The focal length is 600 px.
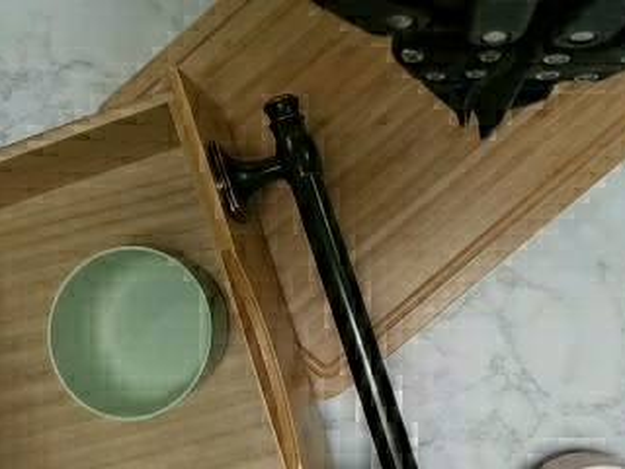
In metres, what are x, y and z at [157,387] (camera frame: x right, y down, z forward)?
(-0.110, 0.109, 0.441)

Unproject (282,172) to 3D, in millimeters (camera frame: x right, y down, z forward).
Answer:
(-20, -40, 394)

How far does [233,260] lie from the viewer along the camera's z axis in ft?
1.210

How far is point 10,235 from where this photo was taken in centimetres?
47.6

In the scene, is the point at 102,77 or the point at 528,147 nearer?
the point at 528,147

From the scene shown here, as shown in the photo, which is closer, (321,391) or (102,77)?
(321,391)

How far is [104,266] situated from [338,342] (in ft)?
0.571

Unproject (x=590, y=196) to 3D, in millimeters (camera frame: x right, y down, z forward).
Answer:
(212, -29, 446)

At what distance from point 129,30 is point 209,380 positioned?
0.966 ft

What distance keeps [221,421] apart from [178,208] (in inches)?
6.26

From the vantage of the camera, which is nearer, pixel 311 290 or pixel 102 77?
pixel 311 290

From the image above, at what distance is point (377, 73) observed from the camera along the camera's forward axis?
0.464m

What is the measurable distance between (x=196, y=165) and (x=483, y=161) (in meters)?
0.214

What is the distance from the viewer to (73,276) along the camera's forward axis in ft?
1.344

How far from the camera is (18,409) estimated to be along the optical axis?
0.466m

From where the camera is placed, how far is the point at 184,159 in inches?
18.14

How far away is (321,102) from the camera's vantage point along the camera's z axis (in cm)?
46.9

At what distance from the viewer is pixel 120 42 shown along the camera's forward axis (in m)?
0.515

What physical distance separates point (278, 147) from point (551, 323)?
0.243 meters

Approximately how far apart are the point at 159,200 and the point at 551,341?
0.314 m

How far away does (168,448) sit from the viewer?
44.9cm
